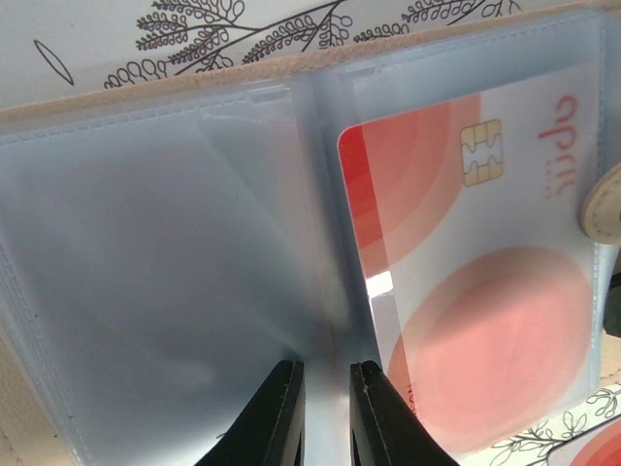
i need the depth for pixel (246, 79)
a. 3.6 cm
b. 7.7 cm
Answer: b
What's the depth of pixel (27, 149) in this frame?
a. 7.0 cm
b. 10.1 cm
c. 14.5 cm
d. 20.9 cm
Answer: a
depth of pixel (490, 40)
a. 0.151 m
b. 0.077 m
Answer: b
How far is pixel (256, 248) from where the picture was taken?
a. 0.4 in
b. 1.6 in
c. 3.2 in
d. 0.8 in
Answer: c
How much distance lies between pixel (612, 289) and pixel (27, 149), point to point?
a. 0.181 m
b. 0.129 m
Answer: b
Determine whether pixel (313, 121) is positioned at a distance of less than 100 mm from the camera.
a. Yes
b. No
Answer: a
